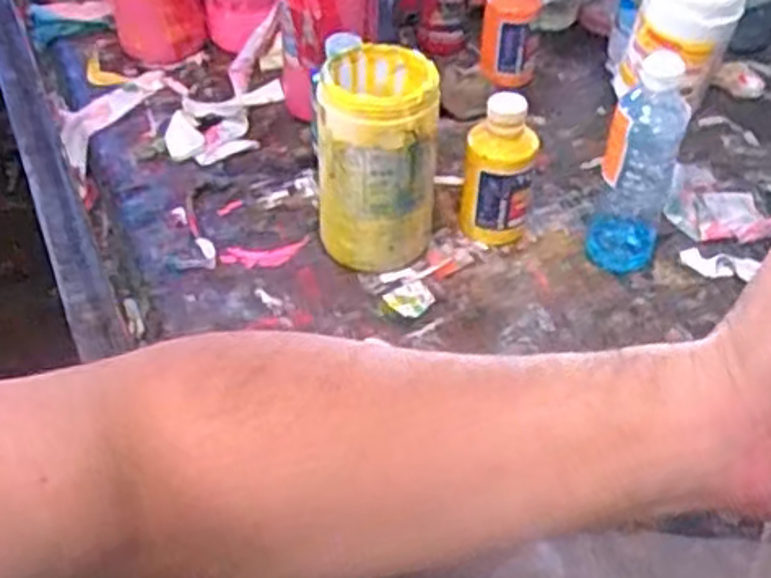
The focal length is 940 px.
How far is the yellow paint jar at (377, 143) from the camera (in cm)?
76.7
